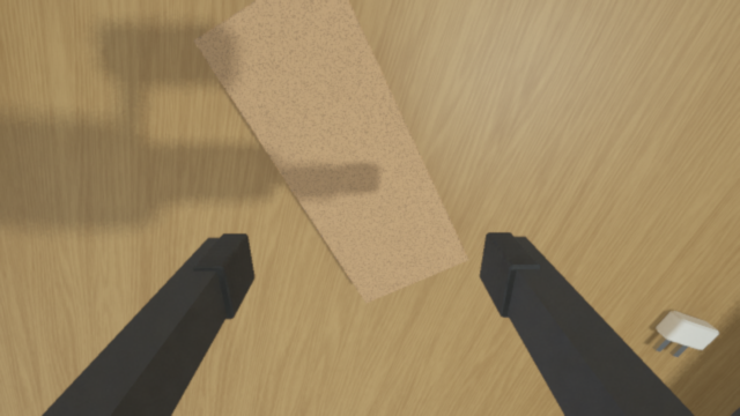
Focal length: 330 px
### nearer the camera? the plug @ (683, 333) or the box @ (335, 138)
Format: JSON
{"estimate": "box"}

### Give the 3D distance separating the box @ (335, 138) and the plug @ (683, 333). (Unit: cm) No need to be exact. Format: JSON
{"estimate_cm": 37}

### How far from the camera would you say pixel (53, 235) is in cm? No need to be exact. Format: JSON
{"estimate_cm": 28}

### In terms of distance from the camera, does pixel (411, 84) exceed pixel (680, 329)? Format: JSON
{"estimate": false}

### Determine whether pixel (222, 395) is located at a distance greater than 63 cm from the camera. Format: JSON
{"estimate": false}

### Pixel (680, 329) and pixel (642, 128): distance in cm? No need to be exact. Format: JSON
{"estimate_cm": 20}

